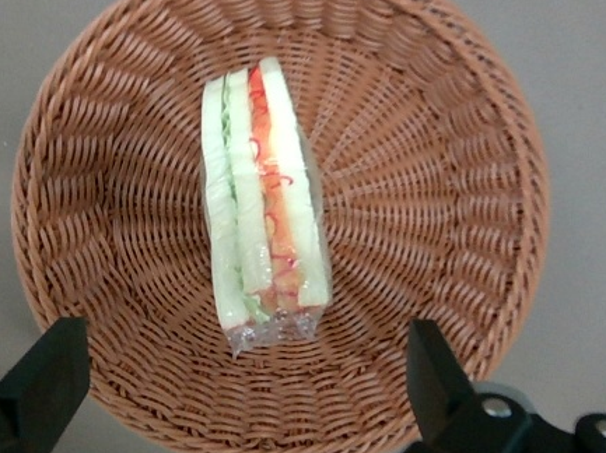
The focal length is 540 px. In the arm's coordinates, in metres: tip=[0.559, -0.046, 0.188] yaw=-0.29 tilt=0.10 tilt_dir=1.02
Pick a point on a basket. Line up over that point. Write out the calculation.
Basket: pixel (414, 115)
Where the gripper would land: (258, 270)
Gap right in the image ≈ 0.093 m
Gap up in the image ≈ 0.062 m
Image right, in the arm's axes = (cos(yaw), sin(yaw)) = (cos(-0.29), sin(-0.29)) = (0.958, -0.286)
Image up, in the arm's axes = (-sin(yaw), cos(yaw)) = (0.286, 0.958)
Move = gap right × image right + gap up × image up = 0.093 × (0.958, -0.286) + 0.062 × (0.286, 0.958) = (0.107, 0.033) m
New position = tip + move = (0.559, -0.046) + (0.107, 0.033) = (0.666, -0.013) m
Length of the move = √(0.107² + 0.033²) = 0.112 m
Lined up before the move (within 0.02 m)? 0.112 ≥ 0.02, so no
